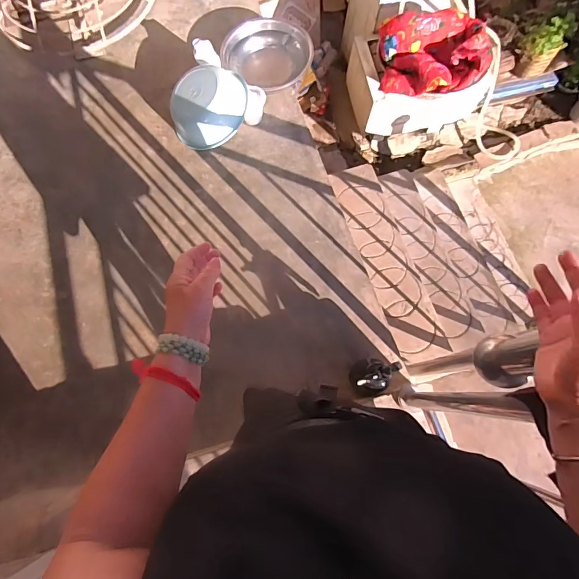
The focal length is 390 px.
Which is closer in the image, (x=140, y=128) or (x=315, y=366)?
(x=315, y=366)

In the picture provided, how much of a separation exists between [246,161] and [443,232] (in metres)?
1.084

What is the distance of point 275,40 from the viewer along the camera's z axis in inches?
66.69

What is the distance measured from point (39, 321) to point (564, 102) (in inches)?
111.40

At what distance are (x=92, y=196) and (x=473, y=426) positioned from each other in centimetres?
214.7

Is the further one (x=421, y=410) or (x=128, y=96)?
(x=128, y=96)

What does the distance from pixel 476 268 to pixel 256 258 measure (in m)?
1.165

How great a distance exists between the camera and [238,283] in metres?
1.526

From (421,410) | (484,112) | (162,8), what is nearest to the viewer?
(421,410)

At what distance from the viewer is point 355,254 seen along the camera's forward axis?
5.196 ft

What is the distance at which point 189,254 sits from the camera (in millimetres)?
474

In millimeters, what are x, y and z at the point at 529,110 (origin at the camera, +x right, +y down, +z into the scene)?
(1345, -1015, 2301)

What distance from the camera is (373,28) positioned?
181.8 cm

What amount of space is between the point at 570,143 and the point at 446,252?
1.063 meters

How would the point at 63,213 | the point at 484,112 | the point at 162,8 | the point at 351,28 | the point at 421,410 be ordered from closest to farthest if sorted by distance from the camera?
the point at 421,410
the point at 63,213
the point at 162,8
the point at 351,28
the point at 484,112

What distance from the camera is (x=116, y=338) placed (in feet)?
4.783

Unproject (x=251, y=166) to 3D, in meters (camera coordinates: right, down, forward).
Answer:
(-0.173, -0.535, 1.653)

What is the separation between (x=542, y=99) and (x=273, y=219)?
5.857 feet

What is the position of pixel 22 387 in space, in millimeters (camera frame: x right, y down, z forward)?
(-1005, 369, 1372)

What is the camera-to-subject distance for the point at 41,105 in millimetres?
1631

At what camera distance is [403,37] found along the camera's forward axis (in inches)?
63.62

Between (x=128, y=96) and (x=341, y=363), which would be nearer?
(x=341, y=363)

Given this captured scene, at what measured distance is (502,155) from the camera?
2273mm
